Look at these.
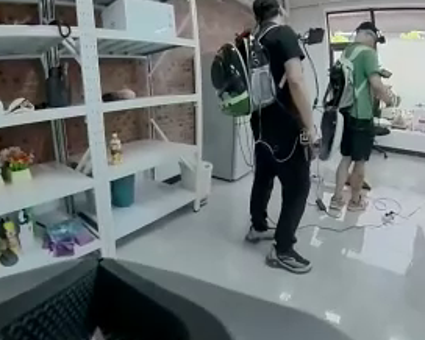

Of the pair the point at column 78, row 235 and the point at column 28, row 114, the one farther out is the point at column 78, row 235.
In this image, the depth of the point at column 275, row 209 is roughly 231 centimeters.
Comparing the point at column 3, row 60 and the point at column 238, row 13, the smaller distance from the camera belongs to the point at column 3, row 60.
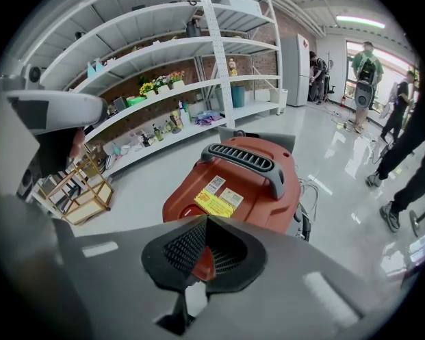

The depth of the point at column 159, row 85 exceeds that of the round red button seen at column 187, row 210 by 63 centimeters.
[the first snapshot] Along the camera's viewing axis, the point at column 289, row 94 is 133 centimeters out.
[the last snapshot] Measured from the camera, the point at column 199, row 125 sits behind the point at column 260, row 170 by 93 centimeters.
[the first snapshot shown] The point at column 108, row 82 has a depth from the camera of 178 centimeters.
